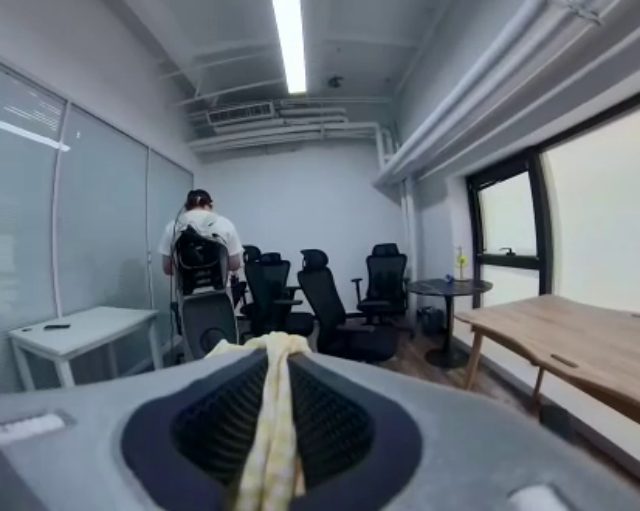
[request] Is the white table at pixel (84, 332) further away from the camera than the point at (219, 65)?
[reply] no
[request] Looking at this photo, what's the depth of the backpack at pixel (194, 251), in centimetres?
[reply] 130.1cm
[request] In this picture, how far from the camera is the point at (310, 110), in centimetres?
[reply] 305.4cm
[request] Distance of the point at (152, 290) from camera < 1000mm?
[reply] no
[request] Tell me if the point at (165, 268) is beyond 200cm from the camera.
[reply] no
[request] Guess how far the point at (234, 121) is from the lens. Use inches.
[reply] 112.0in
